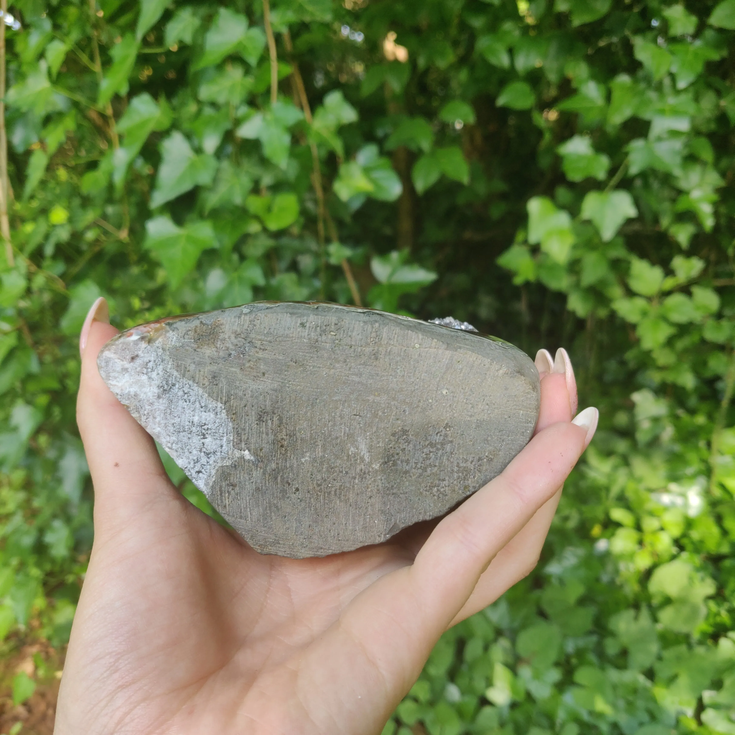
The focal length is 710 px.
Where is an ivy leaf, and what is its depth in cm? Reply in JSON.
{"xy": [136, 131], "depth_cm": 42.3}
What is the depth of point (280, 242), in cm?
48.5
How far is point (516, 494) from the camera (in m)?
0.343
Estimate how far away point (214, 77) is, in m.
0.415
